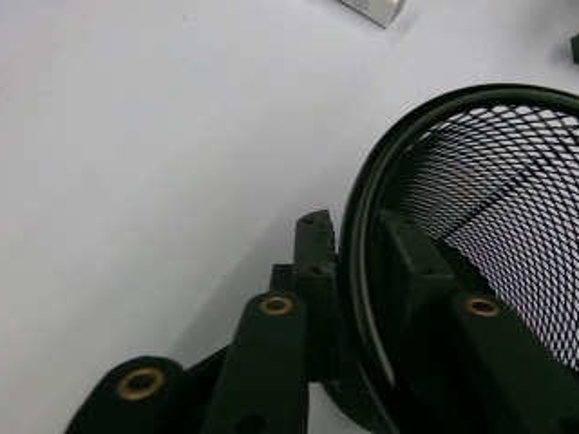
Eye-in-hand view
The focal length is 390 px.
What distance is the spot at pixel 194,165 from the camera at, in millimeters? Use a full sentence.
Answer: The depth of the spot at pixel 194,165 is 190 mm.
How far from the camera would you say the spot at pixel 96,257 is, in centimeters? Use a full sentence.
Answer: The distance between the lens and the spot at pixel 96,257 is 17 cm.
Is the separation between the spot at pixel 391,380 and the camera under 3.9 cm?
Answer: No
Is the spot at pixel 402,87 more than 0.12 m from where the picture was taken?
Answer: Yes
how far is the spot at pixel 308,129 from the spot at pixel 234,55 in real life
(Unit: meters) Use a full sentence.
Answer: The direct distance between the spot at pixel 234,55 and the spot at pixel 308,129 works out to 0.06 m.
